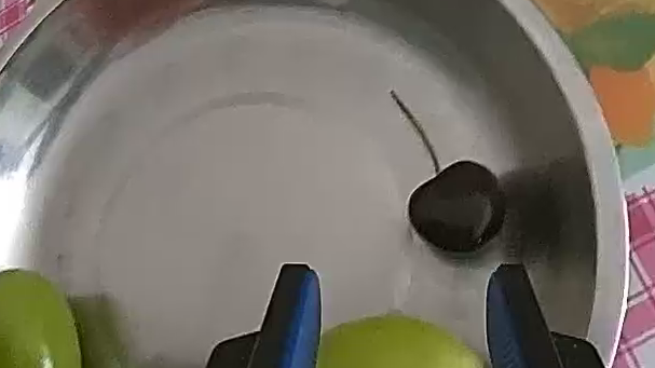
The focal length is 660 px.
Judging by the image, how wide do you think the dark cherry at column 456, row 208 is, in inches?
approx. 1.0 inches

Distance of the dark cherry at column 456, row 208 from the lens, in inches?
approx. 7.0 inches

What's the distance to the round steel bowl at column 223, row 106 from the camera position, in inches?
approx. 8.9 inches

